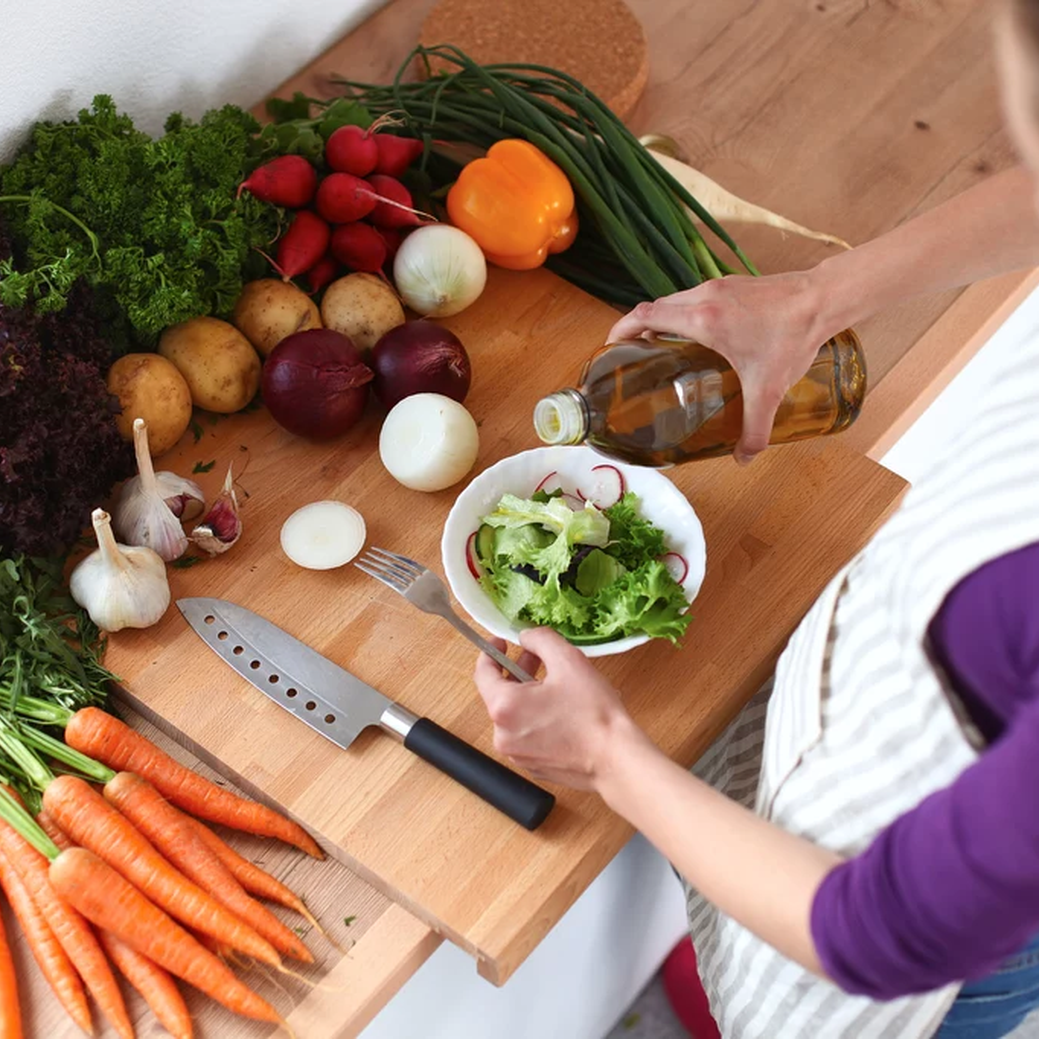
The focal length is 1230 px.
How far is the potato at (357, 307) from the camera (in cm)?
124.1
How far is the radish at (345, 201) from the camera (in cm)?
125.5
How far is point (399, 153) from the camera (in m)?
1.308
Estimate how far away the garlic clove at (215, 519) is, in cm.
112.0
